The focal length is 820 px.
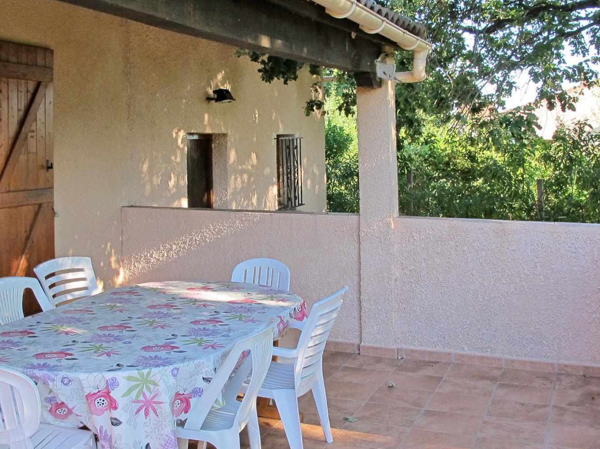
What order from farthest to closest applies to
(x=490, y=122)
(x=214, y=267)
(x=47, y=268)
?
(x=490, y=122) → (x=214, y=267) → (x=47, y=268)

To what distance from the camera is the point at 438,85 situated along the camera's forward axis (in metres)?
8.81

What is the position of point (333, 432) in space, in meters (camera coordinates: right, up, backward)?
(0.19, -1.18, -4.61)

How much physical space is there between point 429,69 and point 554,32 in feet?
5.28

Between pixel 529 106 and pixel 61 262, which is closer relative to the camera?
pixel 61 262

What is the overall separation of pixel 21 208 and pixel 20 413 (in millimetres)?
3325

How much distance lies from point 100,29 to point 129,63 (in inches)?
19.2

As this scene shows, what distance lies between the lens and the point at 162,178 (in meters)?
7.90

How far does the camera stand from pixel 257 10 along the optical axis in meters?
4.84

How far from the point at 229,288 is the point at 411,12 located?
460 cm

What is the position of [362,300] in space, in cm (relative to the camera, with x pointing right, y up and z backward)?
(48, -59, -630)

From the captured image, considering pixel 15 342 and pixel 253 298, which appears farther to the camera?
pixel 253 298

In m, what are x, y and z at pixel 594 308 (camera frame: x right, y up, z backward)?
(2.01, -0.58, -5.68)

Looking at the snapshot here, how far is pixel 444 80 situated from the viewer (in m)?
8.83

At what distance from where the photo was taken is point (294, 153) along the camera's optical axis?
11.3 metres

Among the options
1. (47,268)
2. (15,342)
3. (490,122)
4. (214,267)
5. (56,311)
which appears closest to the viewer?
(15,342)

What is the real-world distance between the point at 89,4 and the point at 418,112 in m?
5.97

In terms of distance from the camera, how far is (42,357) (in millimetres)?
3393

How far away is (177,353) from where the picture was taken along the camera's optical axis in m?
3.49

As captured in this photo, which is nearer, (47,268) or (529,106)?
(47,268)

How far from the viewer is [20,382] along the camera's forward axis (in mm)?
2863

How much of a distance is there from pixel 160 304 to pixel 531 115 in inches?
203

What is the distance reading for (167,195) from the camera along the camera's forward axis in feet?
26.2
